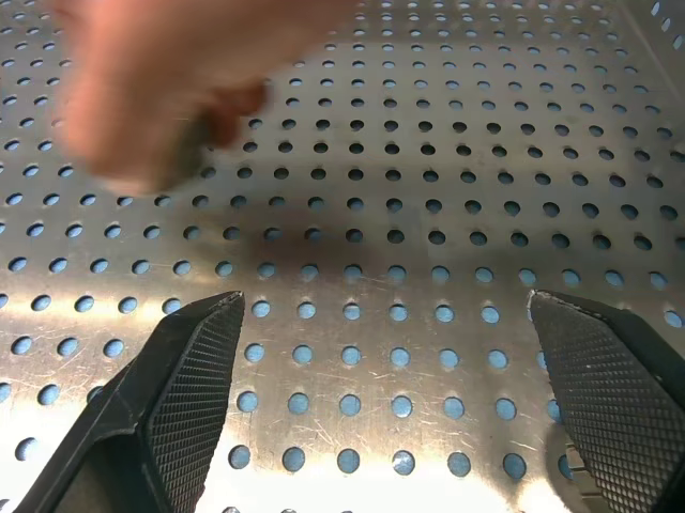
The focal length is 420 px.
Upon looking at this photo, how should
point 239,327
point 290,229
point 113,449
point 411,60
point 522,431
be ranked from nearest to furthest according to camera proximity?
point 113,449, point 239,327, point 522,431, point 290,229, point 411,60

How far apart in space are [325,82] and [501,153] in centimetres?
10.6

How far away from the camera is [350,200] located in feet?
0.648

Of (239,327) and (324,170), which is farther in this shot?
(324,170)

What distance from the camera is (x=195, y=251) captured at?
0.599 feet

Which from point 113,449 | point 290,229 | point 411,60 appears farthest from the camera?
point 411,60

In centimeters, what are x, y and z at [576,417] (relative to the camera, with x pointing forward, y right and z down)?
(8.2, 4.7, 3.2)

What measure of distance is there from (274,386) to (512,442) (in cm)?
8.4

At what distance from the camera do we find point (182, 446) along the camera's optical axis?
0.223ft

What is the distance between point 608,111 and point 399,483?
217mm

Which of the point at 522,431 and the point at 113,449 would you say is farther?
the point at 522,431

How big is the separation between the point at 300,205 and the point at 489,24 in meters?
0.187

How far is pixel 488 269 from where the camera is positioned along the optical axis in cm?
17.6

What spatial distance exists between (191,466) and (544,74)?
26.5 centimetres

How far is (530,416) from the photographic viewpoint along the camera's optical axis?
146 millimetres

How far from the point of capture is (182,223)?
0.190m

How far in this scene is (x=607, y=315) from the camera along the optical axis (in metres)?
0.079

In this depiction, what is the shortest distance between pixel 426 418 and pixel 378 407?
0.017 meters

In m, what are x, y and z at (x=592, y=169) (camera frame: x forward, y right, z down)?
(0.204, 0.125, -0.042)

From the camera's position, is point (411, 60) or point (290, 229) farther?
point (411, 60)

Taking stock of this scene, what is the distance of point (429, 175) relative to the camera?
20.7 cm

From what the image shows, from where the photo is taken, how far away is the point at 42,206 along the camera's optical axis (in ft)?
0.636

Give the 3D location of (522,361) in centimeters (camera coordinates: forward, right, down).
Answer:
(15.6, 6.9, 3.9)
